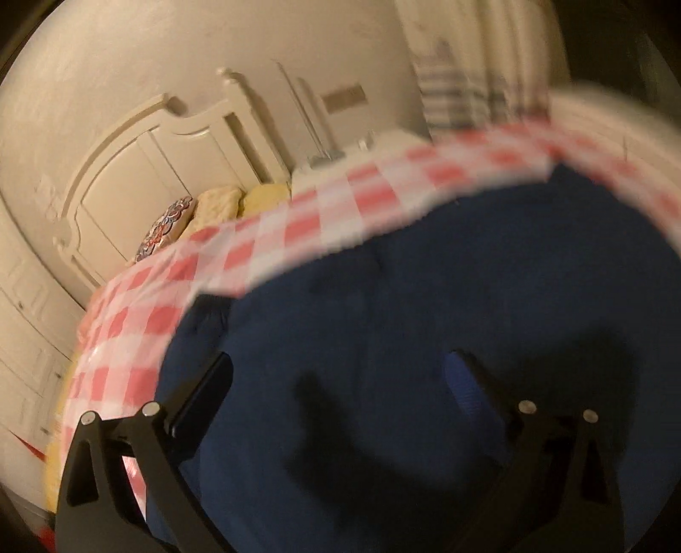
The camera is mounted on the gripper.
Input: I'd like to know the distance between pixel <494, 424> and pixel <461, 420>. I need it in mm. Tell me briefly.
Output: The 3D distance between pixel <494, 424> and pixel <461, 420> comes to 48 millimeters.
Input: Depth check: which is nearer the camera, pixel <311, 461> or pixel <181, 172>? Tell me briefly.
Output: Weighing pixel <311, 461> against pixel <181, 172> for camera distance, the nearer is pixel <311, 461>.
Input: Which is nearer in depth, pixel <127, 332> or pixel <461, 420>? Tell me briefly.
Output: Comparing pixel <127, 332> with pixel <461, 420>, the nearer to the camera is pixel <461, 420>.
